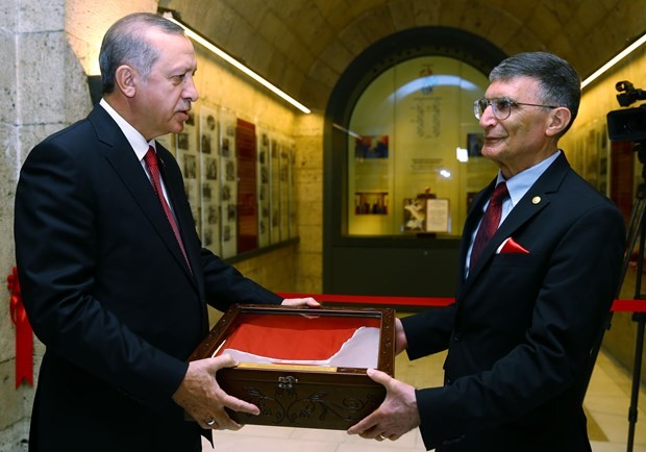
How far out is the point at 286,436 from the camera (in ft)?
14.5

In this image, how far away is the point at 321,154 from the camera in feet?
30.8

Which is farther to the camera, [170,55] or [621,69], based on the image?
[621,69]

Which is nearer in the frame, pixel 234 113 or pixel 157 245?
pixel 157 245

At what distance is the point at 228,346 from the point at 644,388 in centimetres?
500

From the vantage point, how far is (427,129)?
9.46 m

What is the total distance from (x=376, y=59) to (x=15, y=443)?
7.39 meters

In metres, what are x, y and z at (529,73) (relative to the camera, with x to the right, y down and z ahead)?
(0.70, -0.51, 2.01)

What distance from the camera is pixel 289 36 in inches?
309

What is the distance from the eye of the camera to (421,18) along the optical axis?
906cm

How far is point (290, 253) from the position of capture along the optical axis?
917 cm

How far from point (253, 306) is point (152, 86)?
88cm

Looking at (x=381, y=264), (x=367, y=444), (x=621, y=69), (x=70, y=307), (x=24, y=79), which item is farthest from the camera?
(x=381, y=264)

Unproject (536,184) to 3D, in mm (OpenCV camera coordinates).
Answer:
(706, -136, 1974)

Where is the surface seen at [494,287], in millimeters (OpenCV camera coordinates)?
(548, 198, 1903)

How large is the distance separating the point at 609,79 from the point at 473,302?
584 cm

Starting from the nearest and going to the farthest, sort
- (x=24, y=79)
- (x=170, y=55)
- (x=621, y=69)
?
(x=170, y=55) → (x=24, y=79) → (x=621, y=69)

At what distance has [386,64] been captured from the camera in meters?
9.37

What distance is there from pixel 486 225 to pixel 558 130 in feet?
1.34

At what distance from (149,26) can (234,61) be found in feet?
13.3

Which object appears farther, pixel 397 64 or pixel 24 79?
pixel 397 64

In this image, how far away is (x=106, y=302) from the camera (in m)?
1.88

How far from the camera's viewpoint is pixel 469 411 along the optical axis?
1744 mm
